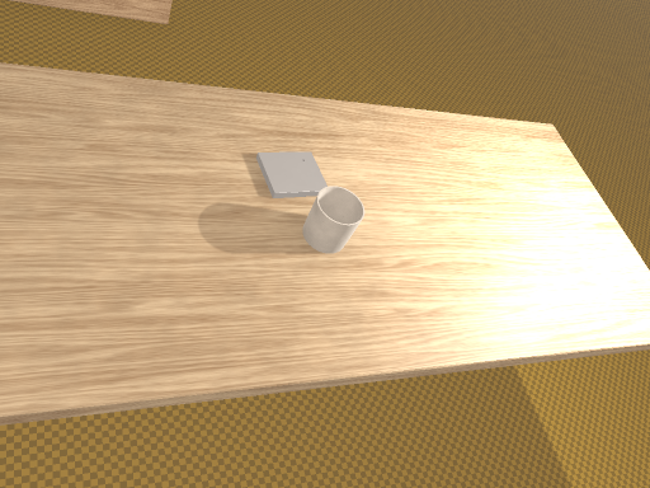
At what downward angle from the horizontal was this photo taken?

46°

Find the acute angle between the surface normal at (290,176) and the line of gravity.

0°

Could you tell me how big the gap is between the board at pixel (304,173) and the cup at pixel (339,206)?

48 mm

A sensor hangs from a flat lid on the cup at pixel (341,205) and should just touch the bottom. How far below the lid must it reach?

78 mm

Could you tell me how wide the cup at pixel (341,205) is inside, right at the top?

79 mm

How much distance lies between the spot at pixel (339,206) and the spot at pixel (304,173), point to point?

109 mm

